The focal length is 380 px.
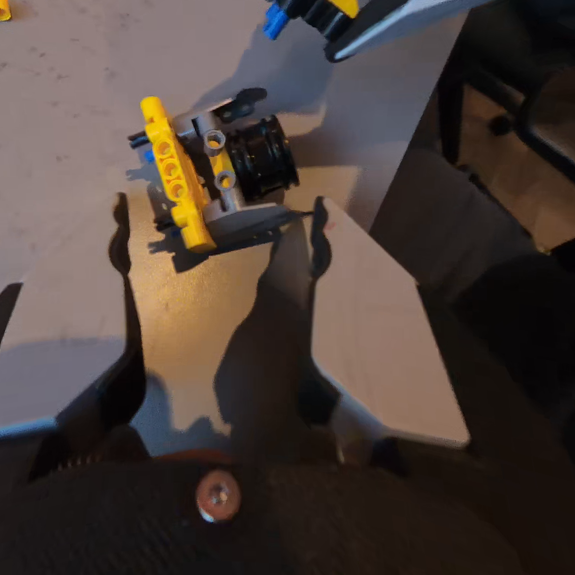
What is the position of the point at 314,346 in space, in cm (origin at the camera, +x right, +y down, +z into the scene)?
(0.4, 1.1, 8.0)

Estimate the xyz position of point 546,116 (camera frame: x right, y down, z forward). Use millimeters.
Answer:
(189, -130, 304)

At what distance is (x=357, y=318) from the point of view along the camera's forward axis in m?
0.087

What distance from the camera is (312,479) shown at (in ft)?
0.188

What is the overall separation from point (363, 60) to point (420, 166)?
0.146 metres

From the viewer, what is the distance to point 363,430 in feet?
0.233

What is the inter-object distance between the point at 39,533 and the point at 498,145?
1.367m

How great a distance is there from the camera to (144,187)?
0.146 m

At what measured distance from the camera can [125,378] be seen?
0.228 feet

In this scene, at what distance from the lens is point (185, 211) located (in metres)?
0.120

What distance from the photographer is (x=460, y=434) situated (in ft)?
0.232

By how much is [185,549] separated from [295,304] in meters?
0.120

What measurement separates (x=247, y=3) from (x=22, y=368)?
19.7 cm

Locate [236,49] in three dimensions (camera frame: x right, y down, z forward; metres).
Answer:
(-0.025, -0.118, 0.170)

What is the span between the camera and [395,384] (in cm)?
7.6

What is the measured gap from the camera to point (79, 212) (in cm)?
13.5
